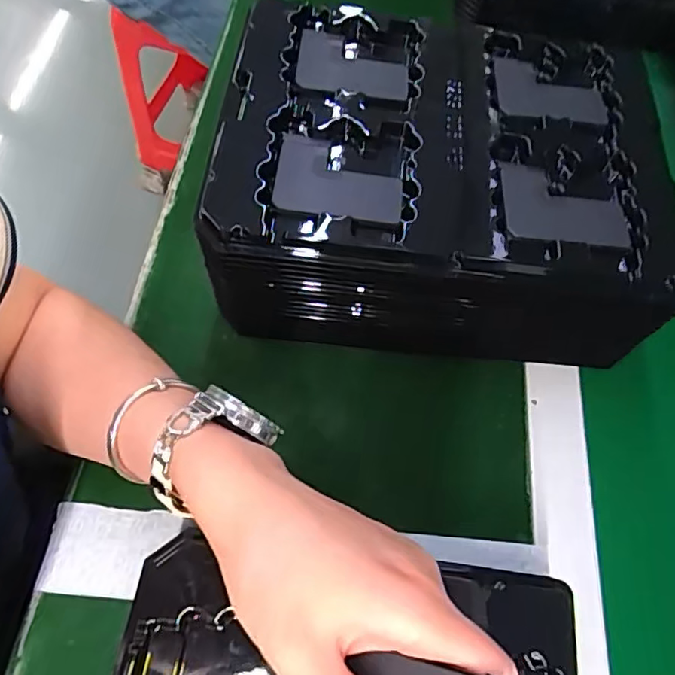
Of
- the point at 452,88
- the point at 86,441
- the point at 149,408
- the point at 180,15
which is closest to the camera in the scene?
the point at 149,408

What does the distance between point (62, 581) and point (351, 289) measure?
24.3cm

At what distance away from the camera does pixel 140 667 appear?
26.0cm

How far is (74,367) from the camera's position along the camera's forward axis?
12.08 inches

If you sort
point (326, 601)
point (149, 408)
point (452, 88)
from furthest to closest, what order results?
point (452, 88) → point (149, 408) → point (326, 601)

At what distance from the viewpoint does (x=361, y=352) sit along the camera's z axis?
406 mm

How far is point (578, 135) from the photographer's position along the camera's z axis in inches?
14.05

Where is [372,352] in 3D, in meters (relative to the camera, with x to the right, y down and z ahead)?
(0.026, 0.011, 0.405)

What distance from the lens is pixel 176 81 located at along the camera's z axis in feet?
4.589

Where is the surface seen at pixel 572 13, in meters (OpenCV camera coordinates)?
(0.256, -0.354, 0.574)

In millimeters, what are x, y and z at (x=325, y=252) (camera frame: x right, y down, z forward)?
(-7, -48, 308)

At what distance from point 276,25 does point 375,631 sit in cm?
36.8

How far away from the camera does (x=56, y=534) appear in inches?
13.69

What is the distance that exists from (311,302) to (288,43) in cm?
17.8

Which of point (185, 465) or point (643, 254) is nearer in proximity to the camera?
point (185, 465)

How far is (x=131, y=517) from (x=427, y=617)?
22.2 cm

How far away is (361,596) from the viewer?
0.661 ft

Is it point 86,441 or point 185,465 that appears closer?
point 185,465

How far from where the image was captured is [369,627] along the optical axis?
0.197 metres

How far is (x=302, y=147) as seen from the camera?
0.338m

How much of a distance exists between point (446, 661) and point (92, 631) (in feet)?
0.738

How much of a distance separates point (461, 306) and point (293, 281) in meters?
0.106

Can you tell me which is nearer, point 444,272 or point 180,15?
point 444,272
